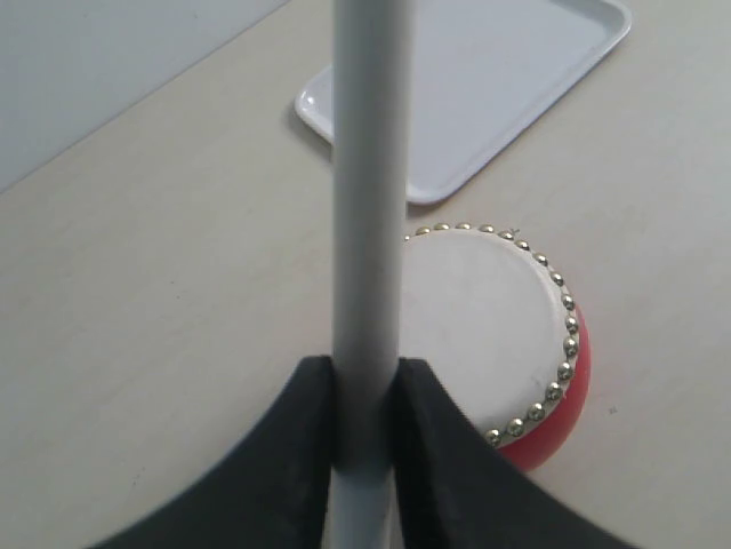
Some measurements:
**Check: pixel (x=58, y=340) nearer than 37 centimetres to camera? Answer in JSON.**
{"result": false}

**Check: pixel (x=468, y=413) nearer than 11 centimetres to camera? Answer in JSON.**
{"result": false}

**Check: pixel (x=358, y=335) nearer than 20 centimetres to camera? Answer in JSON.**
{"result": true}

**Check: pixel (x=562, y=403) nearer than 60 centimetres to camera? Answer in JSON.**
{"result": true}

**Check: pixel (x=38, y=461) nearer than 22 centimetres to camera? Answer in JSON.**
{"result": false}

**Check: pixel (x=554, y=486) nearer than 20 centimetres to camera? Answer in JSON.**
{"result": false}

